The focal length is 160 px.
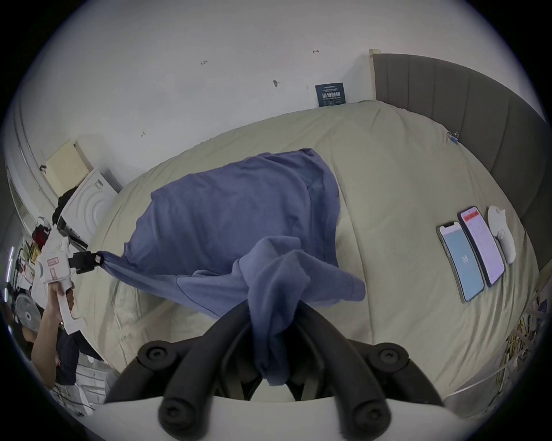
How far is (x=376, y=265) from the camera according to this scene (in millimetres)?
206

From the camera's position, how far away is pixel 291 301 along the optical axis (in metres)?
0.087

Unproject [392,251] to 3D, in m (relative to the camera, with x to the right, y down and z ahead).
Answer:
(0.180, 0.047, 0.209)

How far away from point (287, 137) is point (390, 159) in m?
0.348

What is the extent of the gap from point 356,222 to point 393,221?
0.226 ft

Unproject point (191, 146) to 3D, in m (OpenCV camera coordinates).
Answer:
(-0.596, -0.522, 0.969)

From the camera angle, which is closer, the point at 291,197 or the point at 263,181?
the point at 291,197

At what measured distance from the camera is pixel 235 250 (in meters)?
0.281

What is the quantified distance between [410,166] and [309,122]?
43.6cm

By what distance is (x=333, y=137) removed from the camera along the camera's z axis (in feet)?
1.452

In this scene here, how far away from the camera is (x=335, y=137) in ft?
1.442

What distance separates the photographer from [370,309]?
17.4cm

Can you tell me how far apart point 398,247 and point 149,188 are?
0.982 metres

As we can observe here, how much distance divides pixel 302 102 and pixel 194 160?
706mm

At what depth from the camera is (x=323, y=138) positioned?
1.479 ft

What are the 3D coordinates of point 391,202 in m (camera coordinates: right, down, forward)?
(0.217, -0.035, 0.257)

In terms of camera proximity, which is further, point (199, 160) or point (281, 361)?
point (199, 160)

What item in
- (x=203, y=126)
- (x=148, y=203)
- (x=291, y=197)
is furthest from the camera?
(x=203, y=126)

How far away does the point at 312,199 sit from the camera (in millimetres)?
297

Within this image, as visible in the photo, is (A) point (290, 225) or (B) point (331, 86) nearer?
(A) point (290, 225)

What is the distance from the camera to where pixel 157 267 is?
289 mm

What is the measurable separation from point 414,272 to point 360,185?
0.645 ft

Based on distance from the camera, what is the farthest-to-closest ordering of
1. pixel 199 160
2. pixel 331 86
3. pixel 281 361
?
pixel 331 86 → pixel 199 160 → pixel 281 361
